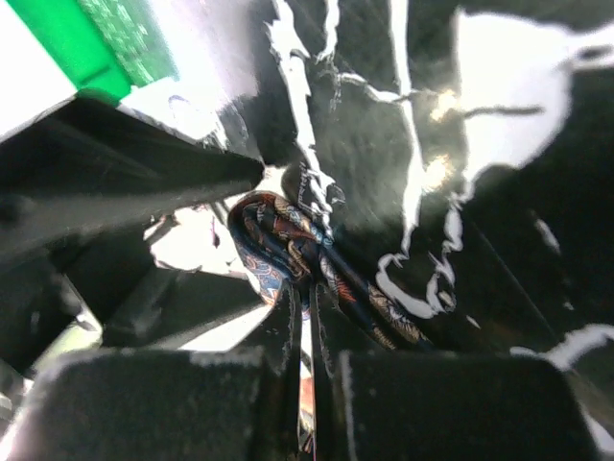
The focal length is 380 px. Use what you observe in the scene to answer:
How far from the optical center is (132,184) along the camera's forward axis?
12.8 centimetres

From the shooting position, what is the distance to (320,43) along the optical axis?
2.49 inches

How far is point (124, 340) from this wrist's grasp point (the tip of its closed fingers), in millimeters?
97

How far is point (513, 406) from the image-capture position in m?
0.031

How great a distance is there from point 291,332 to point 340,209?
0.120ft

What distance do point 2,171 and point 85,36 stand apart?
409 millimetres

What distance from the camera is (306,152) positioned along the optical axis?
100mm

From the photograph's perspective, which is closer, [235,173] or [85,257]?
[235,173]

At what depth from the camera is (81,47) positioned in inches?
16.89

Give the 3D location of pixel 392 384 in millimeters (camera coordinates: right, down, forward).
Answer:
(7, 13, 32)

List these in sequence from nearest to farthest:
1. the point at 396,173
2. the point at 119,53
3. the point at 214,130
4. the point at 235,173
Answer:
the point at 396,173 < the point at 235,173 < the point at 214,130 < the point at 119,53

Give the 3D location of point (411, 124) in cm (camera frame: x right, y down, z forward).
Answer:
(1.5, -1.6, 5.6)

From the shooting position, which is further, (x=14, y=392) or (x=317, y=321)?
(x=14, y=392)

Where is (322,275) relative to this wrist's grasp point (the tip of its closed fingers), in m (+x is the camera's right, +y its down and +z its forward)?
(0.006, -0.005, -0.014)

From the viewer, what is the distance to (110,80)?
0.472 m

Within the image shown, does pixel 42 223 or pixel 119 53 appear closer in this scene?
pixel 42 223

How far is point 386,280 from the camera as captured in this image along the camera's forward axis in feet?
0.356

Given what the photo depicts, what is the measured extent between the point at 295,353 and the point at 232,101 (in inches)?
3.62

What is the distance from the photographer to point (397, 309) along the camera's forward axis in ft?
0.373

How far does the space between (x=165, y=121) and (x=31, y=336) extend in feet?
0.934

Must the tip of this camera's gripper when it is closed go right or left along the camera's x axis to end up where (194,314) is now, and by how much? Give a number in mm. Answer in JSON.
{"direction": "left", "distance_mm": 56}

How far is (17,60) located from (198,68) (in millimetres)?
660

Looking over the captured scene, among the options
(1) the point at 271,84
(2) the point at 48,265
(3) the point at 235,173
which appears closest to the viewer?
(1) the point at 271,84

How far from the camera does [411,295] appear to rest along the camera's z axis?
0.324 feet

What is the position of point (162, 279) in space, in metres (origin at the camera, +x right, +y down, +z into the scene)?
(-0.081, 0.025, 0.205)

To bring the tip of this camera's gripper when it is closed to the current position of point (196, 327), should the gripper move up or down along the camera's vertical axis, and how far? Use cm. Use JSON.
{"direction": "down", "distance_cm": 2.6}

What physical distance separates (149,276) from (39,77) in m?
0.632
